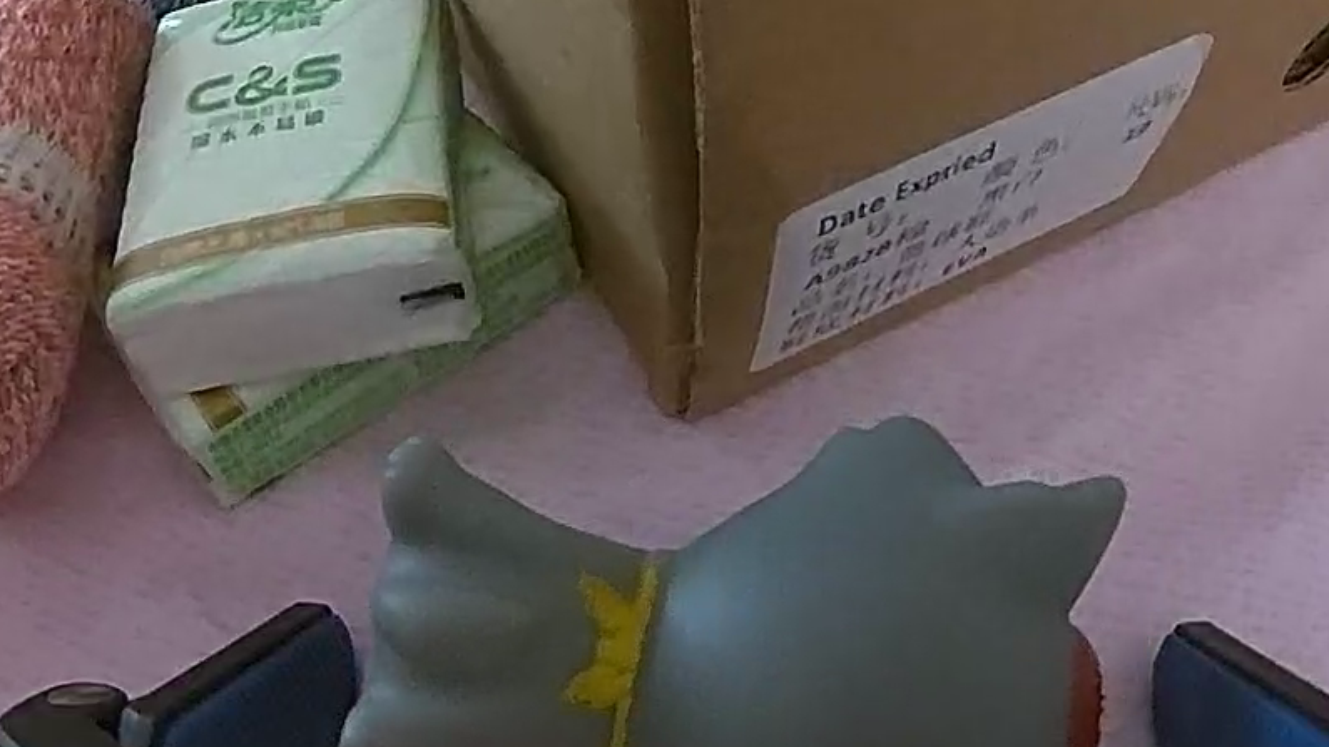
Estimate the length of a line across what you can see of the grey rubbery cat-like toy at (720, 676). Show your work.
Real span ≈ 6.8 cm
Opposite edges: (371, 642), (1073, 711)
Span in the image = √((1073 - 371)² + (711 - 642)²) = 705 px
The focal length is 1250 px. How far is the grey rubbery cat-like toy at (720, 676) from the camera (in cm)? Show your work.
Depth = focal length · real span / span in the image = 1250 · 6.8 / 705 = 12.1 cm
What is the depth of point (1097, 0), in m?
0.14
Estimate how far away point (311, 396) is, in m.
0.16
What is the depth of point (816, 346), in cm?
17.4
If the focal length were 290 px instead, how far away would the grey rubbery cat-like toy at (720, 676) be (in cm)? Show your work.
Depth = focal length · real span / span in the image = 290 · 6.8 / 705 = 2.8 cm
